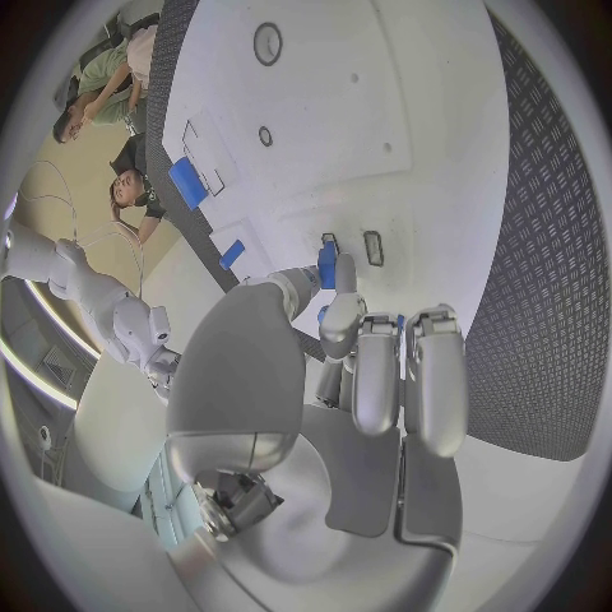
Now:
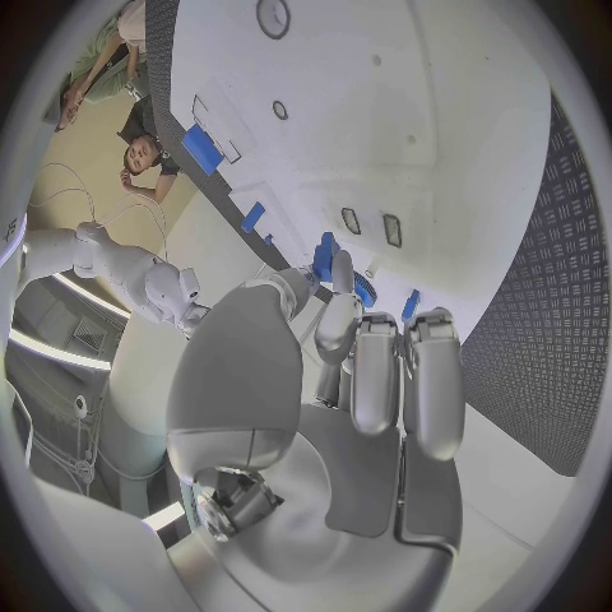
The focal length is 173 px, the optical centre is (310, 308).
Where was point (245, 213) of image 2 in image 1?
[223, 252]
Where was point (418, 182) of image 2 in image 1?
[396, 193]
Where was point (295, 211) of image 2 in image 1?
[274, 247]
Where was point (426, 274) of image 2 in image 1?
[410, 293]
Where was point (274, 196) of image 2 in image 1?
[254, 233]
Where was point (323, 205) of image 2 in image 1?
[303, 235]
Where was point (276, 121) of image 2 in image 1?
[260, 148]
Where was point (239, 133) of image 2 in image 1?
[224, 163]
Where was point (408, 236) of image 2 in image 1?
[390, 251]
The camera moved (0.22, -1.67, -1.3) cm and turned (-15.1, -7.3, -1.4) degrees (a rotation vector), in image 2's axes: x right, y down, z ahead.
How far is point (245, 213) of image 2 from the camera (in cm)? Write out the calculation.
Match in image 1: (223, 252)
Lens distortion: too large to triangulate
Depth by eye ~ 28.6 cm
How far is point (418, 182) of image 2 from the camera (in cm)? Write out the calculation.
Match in image 1: (396, 193)
Lens distortion: too large to triangulate
Depth by eye ~ 7.4 cm
